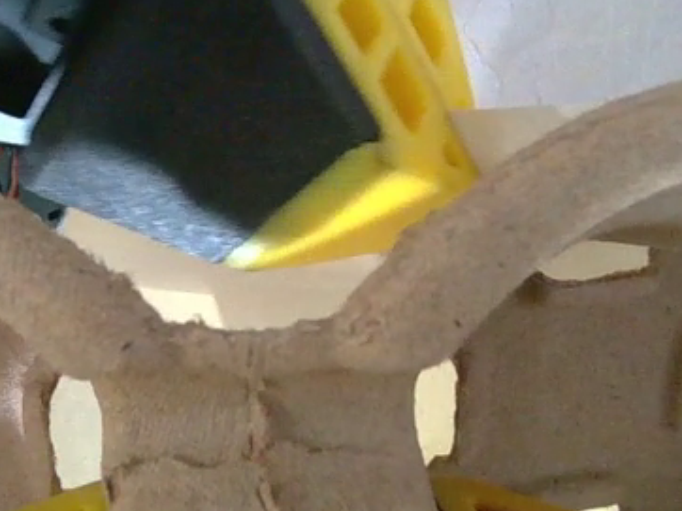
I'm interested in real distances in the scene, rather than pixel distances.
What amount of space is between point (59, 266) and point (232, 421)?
2.2 centimetres

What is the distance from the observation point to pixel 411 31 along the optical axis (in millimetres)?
108

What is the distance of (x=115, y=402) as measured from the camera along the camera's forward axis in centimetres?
6.8

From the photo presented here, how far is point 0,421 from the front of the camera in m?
0.09

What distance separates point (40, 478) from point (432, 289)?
0.06 m

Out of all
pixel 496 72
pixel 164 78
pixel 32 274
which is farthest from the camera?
pixel 496 72

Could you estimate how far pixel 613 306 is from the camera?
0.10m

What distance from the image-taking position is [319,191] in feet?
0.32

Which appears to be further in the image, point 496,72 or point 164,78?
point 496,72

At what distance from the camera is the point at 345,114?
88 millimetres

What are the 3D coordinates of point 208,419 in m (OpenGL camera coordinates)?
(-0.012, -0.015, -0.068)

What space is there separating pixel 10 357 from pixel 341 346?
0.05 m

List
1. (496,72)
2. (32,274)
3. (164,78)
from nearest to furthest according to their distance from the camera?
(32,274) → (164,78) → (496,72)

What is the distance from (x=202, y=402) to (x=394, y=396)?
1.8cm

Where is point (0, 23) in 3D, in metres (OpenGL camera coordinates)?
(-0.047, 0.032, -0.098)

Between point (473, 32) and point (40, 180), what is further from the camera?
point (473, 32)

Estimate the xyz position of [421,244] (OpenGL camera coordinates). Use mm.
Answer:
(7, 1, -69)

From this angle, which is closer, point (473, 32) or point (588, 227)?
point (588, 227)

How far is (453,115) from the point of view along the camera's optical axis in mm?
116

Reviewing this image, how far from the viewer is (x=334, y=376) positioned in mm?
70

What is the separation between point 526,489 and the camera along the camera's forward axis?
4.14 inches

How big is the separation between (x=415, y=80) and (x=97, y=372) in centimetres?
6.3

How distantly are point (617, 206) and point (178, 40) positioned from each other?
5.1cm
